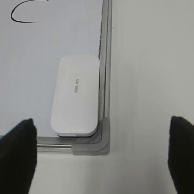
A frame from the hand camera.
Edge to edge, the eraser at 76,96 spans 6.1 cm.
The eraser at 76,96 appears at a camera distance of 35.2 cm.
